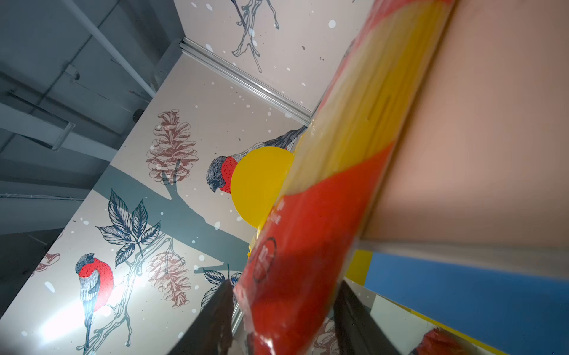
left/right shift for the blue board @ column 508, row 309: Right 26 cm.
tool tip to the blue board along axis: 8 cm.
